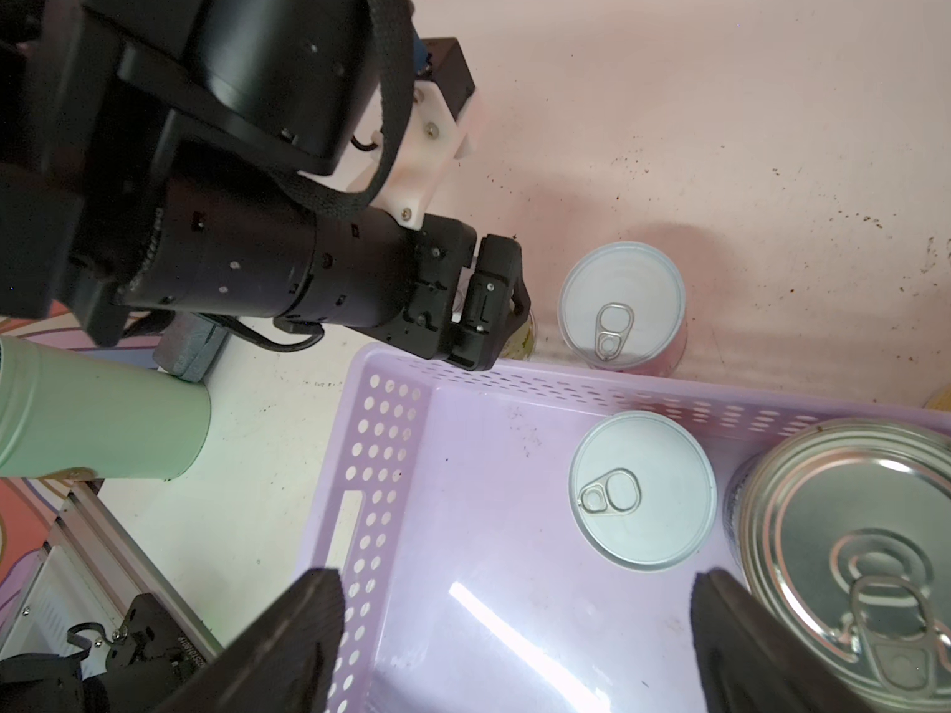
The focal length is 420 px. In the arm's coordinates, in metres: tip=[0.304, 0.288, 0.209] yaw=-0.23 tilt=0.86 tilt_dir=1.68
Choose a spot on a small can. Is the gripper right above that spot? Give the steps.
Small can: pixel (621, 311)
Where the gripper would land: (621, 548)
Offset right in the picture ≈ 0.009 m
Offset up in the picture ≈ 0.124 m
Picture right, in the arm's axes = (cos(yaw), sin(yaw)) = (cos(-0.23), sin(-0.23)) = (0.974, -0.228)
Picture up, in the arm's axes = (-sin(yaw), cos(yaw)) = (0.228, 0.974)
Move = offset right × picture right + offset up × picture up = 0.009 × (0.974, -0.228) + 0.124 × (0.228, 0.974) = (0.037, 0.119) m
Goal = tip + move = (0.304, 0.288) + (0.037, 0.119) = (0.341, 0.407) m
Distance to move = √(0.037² + 0.119²) = 0.125 m
Lined up (within 0.02 m)? 0.125 ≥ 0.02, so no
